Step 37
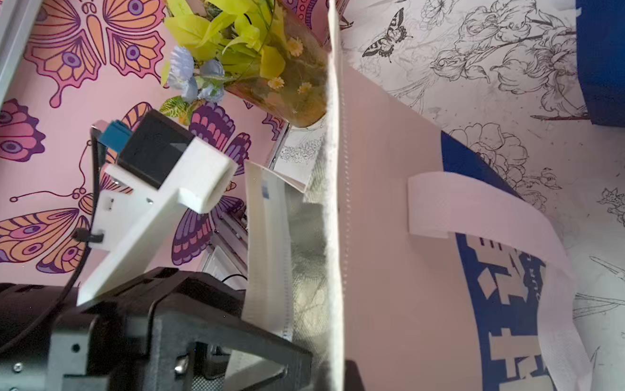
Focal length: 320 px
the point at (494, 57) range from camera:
0.39 m
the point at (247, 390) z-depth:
0.15 m
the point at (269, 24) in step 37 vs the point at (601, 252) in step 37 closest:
The point at (601, 252) in step 37
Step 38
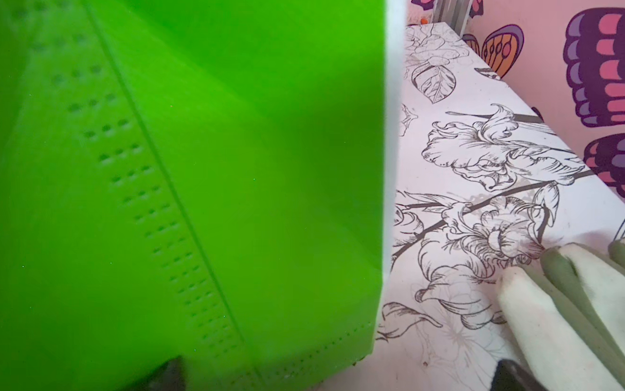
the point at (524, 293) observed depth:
0.16 m
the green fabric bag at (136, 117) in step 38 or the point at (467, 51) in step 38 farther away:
The point at (467, 51) in step 38
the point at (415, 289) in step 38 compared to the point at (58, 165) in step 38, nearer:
The point at (58, 165) in step 38
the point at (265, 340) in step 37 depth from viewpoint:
0.16 m
